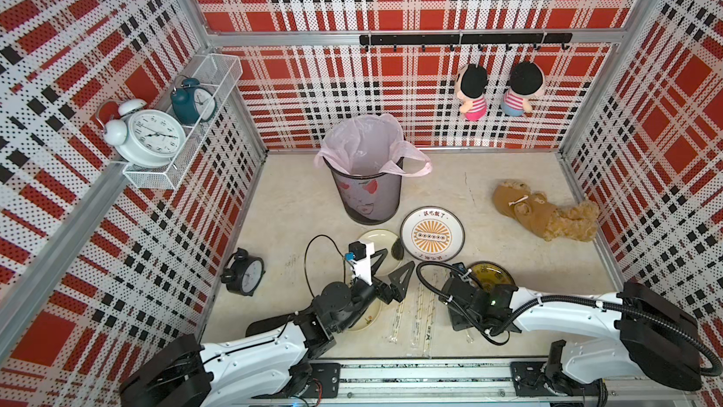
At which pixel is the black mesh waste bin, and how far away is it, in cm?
(369, 198), 90.6 cm
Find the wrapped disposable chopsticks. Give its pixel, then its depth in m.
(430, 315), 0.848 m
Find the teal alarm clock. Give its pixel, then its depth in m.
(192, 104), 0.724 m
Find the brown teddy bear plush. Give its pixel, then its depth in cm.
(578, 221), 90.2 cm
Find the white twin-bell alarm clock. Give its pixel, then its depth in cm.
(141, 137), 62.3 cm
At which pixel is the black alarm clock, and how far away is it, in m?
(243, 274), 0.827 m
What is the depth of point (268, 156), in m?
1.238
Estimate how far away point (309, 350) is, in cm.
59.2
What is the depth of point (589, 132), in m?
1.133
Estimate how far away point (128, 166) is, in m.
0.624
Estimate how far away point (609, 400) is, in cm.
71.8
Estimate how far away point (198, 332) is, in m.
0.875
